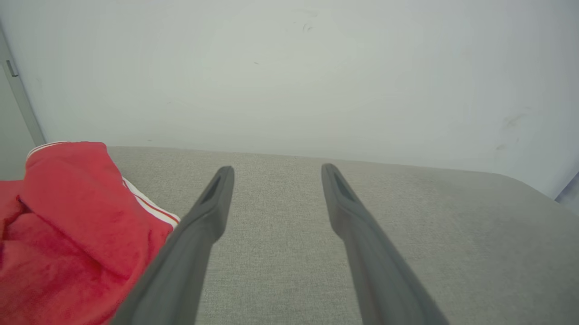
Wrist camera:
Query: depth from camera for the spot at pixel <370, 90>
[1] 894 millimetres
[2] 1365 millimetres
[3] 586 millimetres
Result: 3
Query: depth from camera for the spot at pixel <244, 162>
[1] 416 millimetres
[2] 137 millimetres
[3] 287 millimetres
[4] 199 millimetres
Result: 1
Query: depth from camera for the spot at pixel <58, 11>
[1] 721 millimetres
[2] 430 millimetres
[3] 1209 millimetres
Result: 2
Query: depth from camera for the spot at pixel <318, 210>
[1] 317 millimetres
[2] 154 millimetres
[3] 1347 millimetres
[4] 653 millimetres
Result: 1
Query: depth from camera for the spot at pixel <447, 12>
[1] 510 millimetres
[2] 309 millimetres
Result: 1
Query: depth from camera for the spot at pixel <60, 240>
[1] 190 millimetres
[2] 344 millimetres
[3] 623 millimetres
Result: 1
